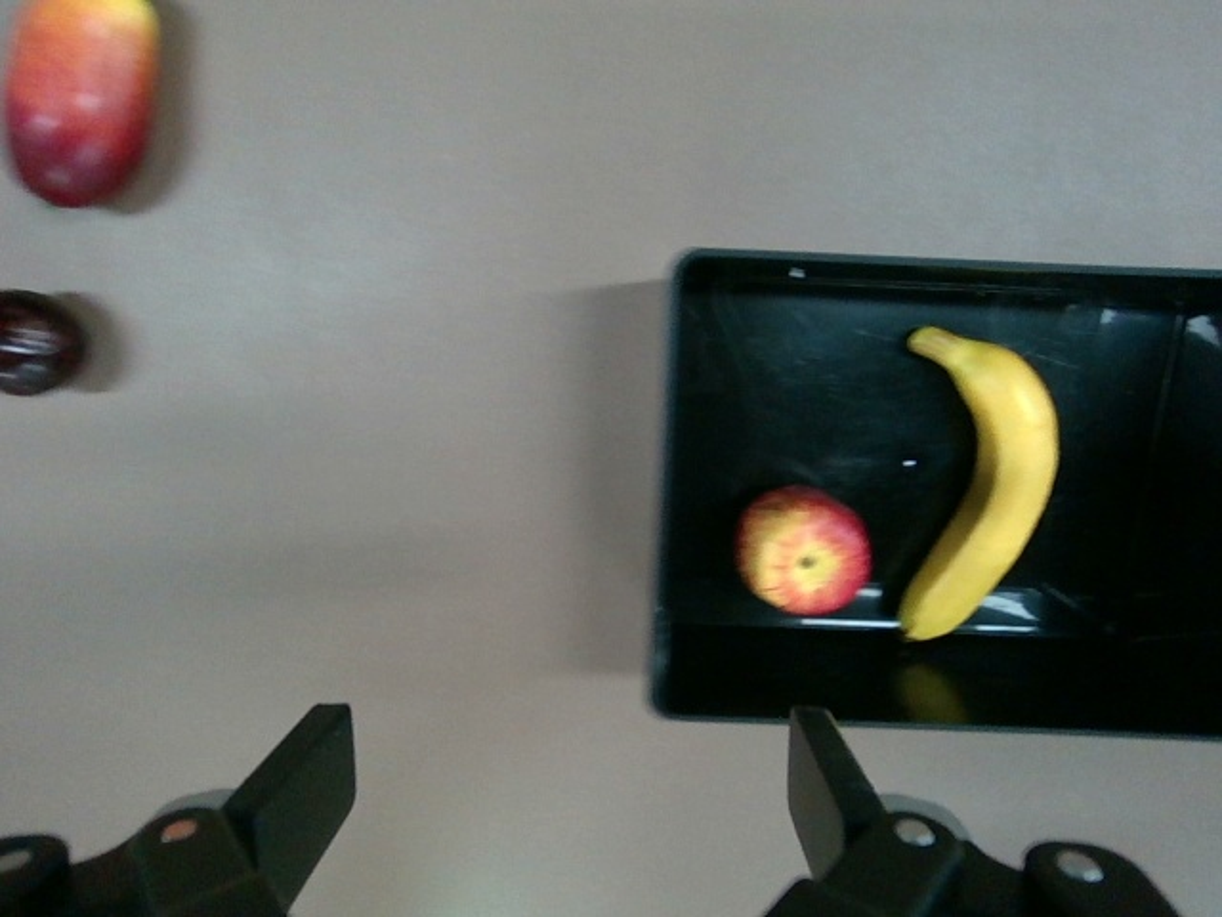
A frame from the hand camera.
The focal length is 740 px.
Seen from the camera, the elongated fruit located at (986, 535) lies at a depth of 43.4cm.
The apple located at (799, 545) measures 7.4cm across.
The camera depth at the apple located at (799, 545) is 40.5cm.
